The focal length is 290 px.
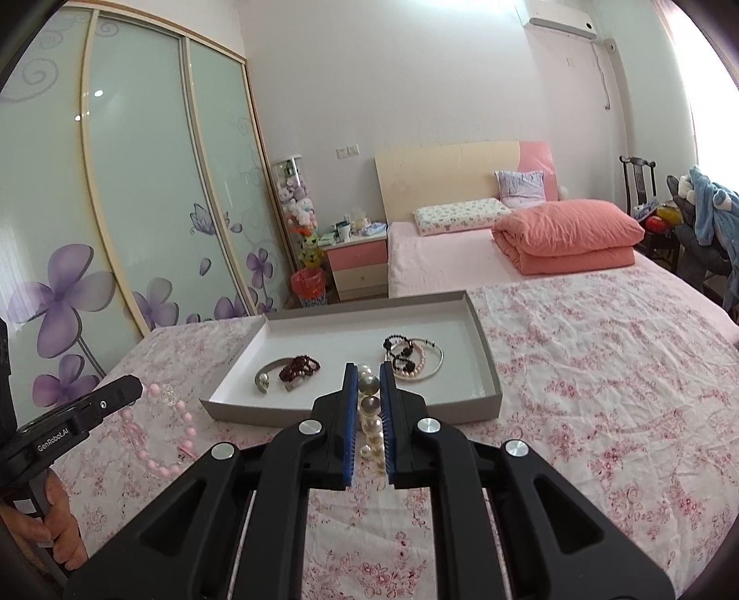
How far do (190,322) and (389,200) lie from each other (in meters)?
1.635

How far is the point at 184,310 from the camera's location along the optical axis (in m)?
1.162

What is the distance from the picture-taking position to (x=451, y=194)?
204.7cm

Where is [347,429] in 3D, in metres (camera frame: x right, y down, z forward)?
(-0.006, 0.037, 0.076)

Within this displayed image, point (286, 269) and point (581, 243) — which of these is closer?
point (581, 243)

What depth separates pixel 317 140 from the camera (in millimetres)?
2012

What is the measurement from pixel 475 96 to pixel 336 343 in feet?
7.630

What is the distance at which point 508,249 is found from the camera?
1286 millimetres

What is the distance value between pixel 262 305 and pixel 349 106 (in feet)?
5.458

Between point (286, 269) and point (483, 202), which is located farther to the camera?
point (286, 269)

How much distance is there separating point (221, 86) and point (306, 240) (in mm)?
1434

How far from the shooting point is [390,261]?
1.564m

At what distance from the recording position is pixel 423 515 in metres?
0.166

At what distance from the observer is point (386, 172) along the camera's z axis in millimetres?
2035

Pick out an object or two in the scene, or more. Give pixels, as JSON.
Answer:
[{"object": "pink bead bracelet", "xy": [162, 434]}]

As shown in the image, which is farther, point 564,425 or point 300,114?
point 300,114

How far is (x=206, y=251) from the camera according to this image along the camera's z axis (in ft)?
4.514

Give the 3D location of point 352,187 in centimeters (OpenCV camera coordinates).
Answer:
(-13.3, -90.6, 217.5)
